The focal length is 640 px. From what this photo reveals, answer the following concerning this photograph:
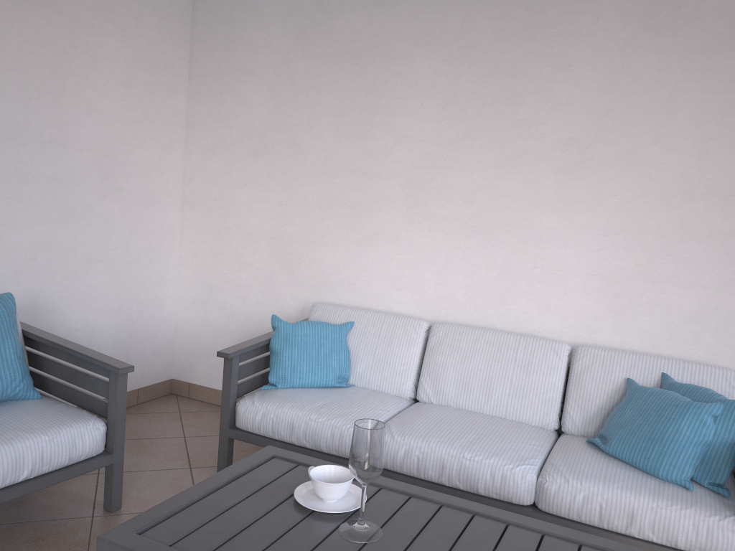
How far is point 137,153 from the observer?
3.57 m

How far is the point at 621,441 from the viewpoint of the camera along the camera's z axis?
7.87 ft

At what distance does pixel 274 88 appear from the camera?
361 centimetres

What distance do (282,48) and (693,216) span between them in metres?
2.29

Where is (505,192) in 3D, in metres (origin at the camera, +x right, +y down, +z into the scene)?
(0.67, -0.40, 3.09)

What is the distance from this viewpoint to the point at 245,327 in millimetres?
3792

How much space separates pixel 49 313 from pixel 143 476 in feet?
3.20

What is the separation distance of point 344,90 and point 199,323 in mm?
1669

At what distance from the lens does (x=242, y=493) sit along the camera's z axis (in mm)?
1772

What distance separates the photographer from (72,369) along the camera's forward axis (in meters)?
2.65

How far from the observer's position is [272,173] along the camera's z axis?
12.0 feet

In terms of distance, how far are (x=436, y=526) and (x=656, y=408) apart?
117 cm

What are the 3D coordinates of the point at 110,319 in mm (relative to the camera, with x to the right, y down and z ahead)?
(-1430, 245, 3536)

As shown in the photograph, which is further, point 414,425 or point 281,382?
point 281,382

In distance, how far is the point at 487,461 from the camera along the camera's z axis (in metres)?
2.38

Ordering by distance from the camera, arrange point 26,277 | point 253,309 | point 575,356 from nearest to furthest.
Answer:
point 575,356 < point 26,277 < point 253,309

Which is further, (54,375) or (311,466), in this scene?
(54,375)

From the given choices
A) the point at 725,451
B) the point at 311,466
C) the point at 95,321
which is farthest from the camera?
the point at 95,321

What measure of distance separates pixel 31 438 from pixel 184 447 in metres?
1.09

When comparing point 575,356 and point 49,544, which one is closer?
point 49,544

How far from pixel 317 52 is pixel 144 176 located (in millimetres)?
1208

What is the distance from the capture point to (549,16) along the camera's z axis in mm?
2953

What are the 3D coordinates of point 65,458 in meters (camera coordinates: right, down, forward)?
(-1.10, 0.66, 2.31)
